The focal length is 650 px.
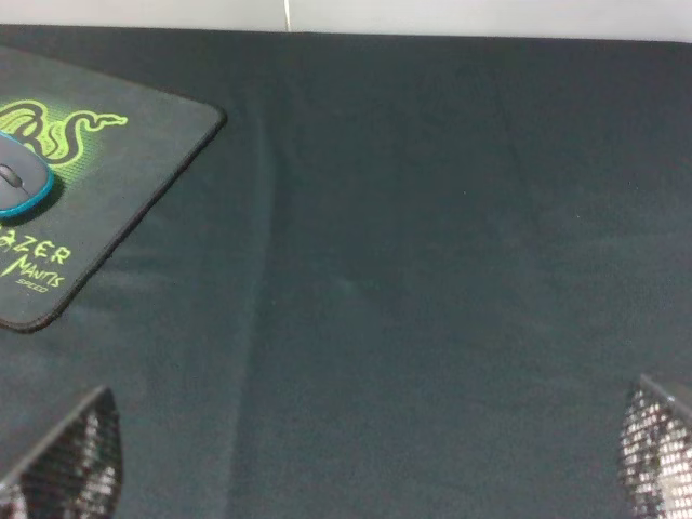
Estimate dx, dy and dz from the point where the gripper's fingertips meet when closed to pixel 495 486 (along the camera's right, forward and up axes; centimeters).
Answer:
(7.7, 23.4, -8.9)

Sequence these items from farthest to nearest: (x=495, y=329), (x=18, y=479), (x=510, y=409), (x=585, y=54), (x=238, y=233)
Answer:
(x=585, y=54) → (x=238, y=233) → (x=495, y=329) → (x=510, y=409) → (x=18, y=479)

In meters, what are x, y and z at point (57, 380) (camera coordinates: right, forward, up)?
(-0.174, 0.400, -0.071)

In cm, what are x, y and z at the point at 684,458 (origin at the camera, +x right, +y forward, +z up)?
(5.3, 10.3, -3.1)

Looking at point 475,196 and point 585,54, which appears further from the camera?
point 585,54

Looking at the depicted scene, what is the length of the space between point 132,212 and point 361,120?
20.2 cm

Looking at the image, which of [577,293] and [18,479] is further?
[577,293]

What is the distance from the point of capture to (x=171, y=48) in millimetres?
626

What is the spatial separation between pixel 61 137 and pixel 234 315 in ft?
0.78

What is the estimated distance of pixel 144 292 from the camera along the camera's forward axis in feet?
1.45

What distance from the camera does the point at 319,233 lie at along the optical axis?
47.2 centimetres

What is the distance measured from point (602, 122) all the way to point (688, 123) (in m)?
0.07

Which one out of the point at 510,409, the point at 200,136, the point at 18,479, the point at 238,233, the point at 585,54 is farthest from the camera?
the point at 585,54

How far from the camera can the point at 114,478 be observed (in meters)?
0.12

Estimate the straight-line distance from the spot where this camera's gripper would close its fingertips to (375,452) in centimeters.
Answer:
25.8

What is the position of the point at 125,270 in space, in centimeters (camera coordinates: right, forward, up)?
(-15.1, 45.3, -0.5)

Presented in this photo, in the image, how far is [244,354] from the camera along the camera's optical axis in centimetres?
40.8

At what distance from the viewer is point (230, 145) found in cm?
53.5

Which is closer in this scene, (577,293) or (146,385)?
(146,385)

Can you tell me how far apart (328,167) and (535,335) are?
20.9 centimetres

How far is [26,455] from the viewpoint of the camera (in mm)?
101

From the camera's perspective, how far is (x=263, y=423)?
37.9 centimetres

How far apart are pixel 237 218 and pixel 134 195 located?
0.271 ft

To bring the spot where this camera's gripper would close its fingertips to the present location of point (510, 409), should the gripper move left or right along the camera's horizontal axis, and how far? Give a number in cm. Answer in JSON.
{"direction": "right", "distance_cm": 9.3}

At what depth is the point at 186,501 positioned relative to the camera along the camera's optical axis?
0.35 metres

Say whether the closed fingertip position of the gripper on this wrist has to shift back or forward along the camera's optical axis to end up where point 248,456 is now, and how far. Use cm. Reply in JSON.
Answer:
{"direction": "forward", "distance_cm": 24.7}

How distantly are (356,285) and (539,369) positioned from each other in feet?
0.42
